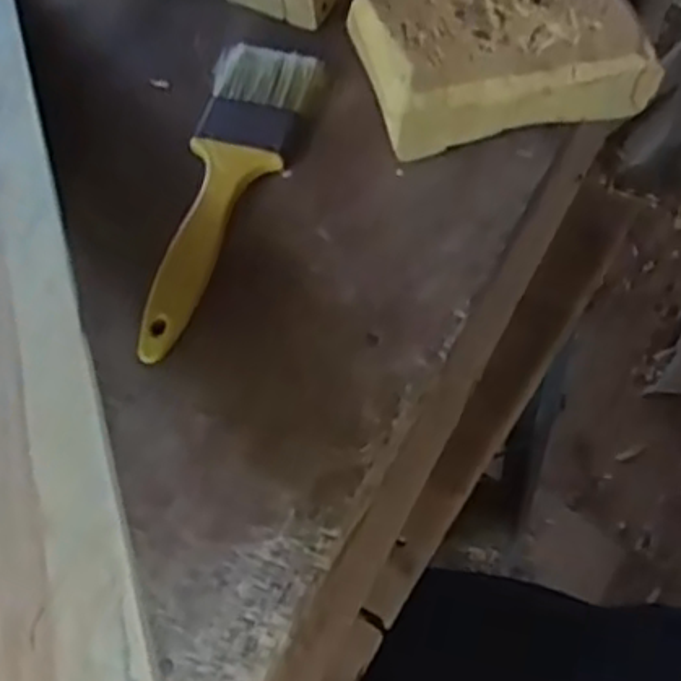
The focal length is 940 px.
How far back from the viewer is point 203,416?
40.2cm

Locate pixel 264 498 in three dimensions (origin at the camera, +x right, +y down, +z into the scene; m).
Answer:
(-0.030, 0.063, 0.380)

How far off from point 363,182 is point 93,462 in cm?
20.2

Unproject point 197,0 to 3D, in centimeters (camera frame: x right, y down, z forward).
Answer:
(-7.7, -18.5, 52.4)

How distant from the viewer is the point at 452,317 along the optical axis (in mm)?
416

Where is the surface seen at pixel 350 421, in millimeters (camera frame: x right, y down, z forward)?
(5, 34, 398)

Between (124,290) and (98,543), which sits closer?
(98,543)

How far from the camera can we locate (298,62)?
19.08 inches

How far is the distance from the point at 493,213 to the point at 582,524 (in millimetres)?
768

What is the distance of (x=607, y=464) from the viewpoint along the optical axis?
116.0cm

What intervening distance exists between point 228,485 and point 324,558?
0.160 feet

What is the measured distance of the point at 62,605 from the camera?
0.282m

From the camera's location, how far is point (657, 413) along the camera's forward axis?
3.879 feet

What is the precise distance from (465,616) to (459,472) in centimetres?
25.4

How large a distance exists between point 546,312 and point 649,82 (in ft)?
0.463

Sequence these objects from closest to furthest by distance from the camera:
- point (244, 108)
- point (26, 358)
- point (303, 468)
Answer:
point (26, 358), point (303, 468), point (244, 108)

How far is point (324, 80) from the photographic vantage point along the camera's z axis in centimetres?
48.0

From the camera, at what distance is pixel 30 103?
463 mm

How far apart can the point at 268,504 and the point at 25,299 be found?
0.394 ft

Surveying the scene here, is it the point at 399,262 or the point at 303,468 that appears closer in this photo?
the point at 303,468

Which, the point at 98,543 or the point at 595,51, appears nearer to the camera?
the point at 98,543

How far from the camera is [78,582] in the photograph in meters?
0.286

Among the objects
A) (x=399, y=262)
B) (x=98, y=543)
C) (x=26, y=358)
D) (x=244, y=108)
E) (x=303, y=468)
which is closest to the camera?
(x=98, y=543)
